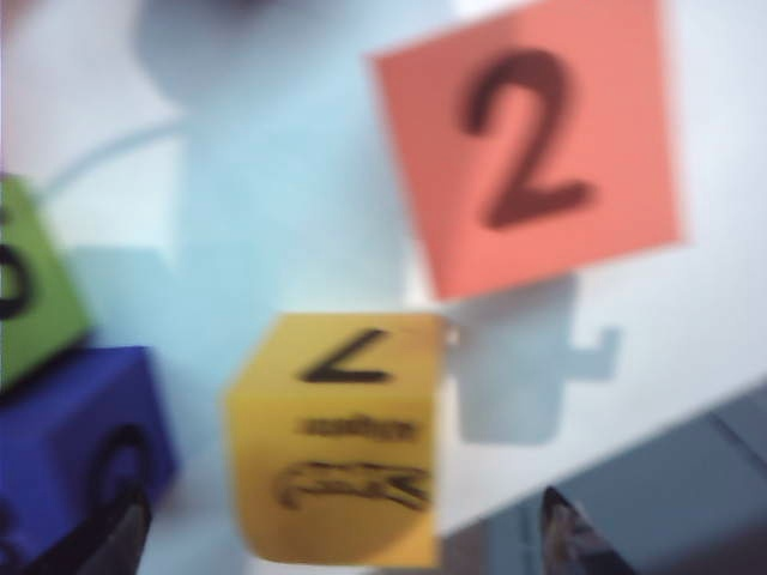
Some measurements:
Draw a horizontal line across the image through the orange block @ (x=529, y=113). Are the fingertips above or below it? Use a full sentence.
In the image, the fingertips are below the orange block @ (x=529, y=113).
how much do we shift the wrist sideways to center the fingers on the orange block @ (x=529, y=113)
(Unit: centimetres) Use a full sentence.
Lining my fingers up with the orange block @ (x=529, y=113) takes a sideways move of 3.3 centimetres to the right.
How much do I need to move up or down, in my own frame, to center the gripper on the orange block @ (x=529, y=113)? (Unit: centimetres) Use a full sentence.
Seen from the wrist camera, the orange block @ (x=529, y=113) sits off the gripper axis vertically, at 6.0 centimetres up.
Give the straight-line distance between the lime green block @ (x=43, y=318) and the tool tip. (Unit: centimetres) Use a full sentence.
The gap from the gripper tips to the lime green block @ (x=43, y=318) is around 12.0 centimetres.
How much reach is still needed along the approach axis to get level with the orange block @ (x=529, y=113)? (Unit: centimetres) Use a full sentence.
The forward offset of the orange block @ (x=529, y=113) from the gripper's fingertips along the gripper's axis is 3.5 centimetres.
